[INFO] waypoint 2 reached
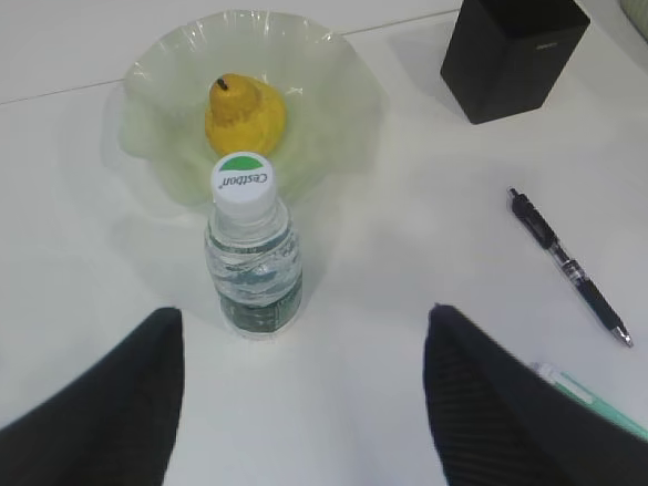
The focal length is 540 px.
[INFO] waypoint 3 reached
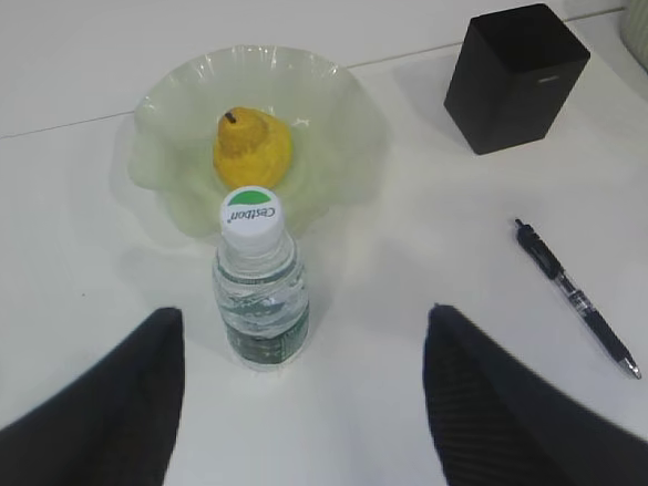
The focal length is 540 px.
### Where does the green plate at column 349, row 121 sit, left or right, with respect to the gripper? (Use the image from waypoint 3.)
right

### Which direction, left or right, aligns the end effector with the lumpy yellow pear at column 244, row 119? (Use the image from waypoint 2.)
left

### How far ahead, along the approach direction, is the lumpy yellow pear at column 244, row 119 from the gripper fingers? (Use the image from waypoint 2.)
12.8 inches

